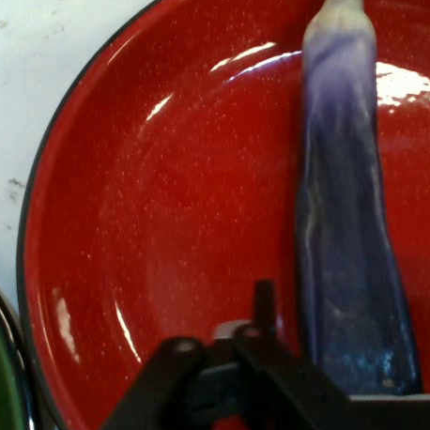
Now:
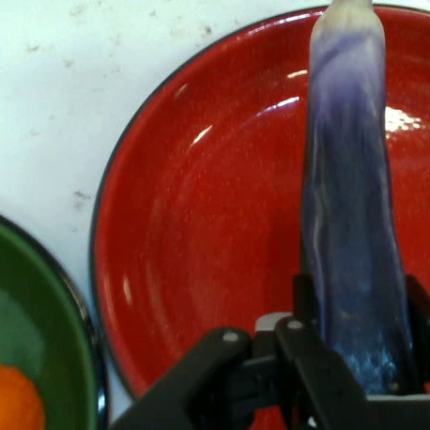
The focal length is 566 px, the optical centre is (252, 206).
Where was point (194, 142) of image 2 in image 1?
[153, 114]
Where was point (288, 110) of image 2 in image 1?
[268, 71]
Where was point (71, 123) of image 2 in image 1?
[5, 95]
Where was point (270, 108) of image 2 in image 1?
[246, 69]
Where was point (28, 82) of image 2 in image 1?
out of view
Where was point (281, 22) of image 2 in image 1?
out of view
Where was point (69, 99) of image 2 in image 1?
[3, 66]
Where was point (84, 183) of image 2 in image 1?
[19, 169]
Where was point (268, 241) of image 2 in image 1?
[246, 234]
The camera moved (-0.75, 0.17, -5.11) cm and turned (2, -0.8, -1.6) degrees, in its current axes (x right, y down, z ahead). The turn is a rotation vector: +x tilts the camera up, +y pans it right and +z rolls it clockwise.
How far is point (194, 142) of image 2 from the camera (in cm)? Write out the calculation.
In image 1: (153, 114)
Lens distortion: small
With the camera's turn undone = (153, 114) rotated by (-2, 0.8, 1.6) degrees = (164, 132)
Disparity in x = 164 - 194 = -30 px
Pixels from centre = 164 - 252 = -88 px
Depth = (focal length · move right - pixels from centre · move ahead) / disparity = (566 · (-0.75) - (-88) · (-5.11)) / (-30) = (-424.5 - 449.68) / (-30) = -874.18 / (-30) = 29.1 cm
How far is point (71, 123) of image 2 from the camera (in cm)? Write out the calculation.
In image 1: (5, 95)
Lens distortion: small
With the camera's turn undone = (5, 95) rotated by (-2, 0.8, 1.6) degrees = (19, 109)
Disparity in x = 19 - 71 = -52 px
Pixels from centre = 19 - 252 = -233 px
Depth = (focal length · move right - pixels from centre · move ahead) / disparity = (566 · (-0.75) - (-233) · (-5.11)) / (-52) = (-424.5 - 1190.63) / (-52) = -1615.13 / (-52) = 31.1 cm
